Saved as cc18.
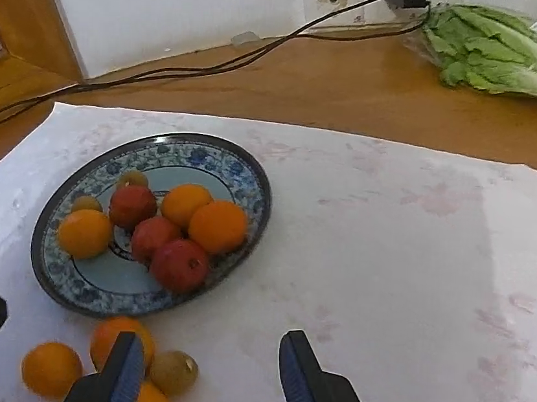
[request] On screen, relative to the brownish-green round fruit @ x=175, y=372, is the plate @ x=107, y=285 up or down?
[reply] Up
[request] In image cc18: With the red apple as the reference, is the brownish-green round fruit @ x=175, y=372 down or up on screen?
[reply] Down
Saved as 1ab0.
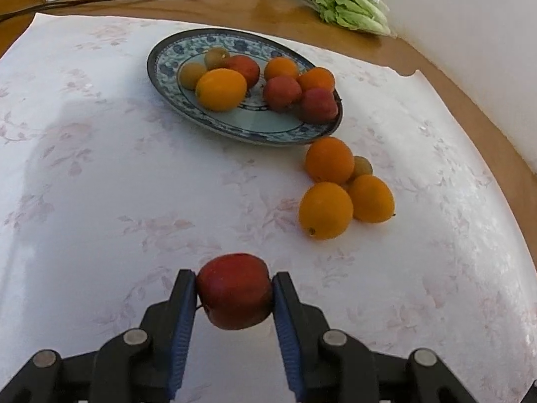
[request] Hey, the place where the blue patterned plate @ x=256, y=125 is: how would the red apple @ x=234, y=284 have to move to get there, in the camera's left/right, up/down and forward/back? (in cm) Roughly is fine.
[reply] 2 centimetres right, then 9 centimetres up, then 12 centimetres forward
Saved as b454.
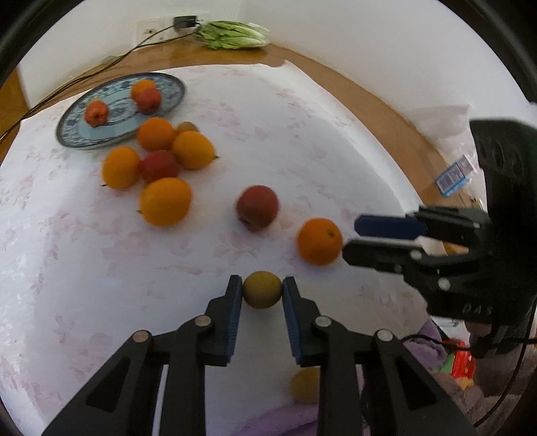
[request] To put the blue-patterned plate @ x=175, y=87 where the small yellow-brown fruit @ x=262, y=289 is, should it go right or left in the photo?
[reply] Right
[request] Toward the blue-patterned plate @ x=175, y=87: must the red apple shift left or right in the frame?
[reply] Left
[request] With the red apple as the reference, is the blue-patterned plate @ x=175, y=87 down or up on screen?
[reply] Up
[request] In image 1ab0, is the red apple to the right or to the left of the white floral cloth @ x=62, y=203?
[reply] Right
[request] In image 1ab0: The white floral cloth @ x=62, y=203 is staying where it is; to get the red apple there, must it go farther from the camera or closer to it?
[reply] Farther
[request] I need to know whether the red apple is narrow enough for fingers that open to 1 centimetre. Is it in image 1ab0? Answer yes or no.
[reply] No
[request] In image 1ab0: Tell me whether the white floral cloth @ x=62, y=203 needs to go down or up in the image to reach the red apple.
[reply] Down
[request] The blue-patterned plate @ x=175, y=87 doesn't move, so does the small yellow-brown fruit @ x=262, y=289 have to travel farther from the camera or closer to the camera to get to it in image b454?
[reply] Farther
